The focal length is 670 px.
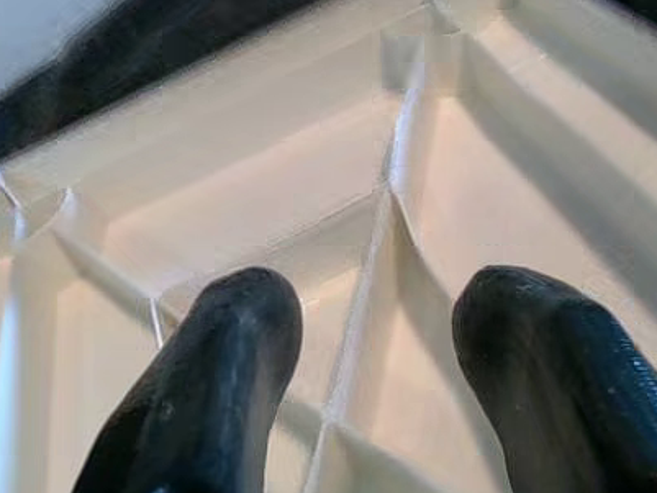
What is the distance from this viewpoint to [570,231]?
198 millimetres

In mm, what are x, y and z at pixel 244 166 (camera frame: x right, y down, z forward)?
(-38, -36, 296)

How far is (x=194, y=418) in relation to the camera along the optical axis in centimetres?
6.4

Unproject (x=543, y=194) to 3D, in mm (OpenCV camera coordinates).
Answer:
(70, -17, 214)

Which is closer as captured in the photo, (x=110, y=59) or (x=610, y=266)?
(x=610, y=266)

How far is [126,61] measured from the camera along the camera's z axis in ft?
1.648

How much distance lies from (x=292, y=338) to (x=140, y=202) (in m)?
0.225

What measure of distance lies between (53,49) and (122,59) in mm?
78

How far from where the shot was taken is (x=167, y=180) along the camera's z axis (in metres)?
0.301

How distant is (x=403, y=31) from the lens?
0.289 meters

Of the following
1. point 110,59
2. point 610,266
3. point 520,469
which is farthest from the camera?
point 110,59

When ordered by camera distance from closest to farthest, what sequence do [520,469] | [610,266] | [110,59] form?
[520,469], [610,266], [110,59]

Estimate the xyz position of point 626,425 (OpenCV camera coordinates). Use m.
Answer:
(0.028, 0.017, 0.062)

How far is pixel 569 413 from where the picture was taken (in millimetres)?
68

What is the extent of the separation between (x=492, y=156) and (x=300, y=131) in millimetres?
94

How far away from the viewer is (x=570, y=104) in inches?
9.11

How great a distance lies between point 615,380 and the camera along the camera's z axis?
65 mm

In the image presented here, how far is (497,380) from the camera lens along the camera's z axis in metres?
0.091

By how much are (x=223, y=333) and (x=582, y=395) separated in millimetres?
39

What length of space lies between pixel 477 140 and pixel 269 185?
3.50 inches

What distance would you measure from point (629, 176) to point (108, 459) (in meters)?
0.182
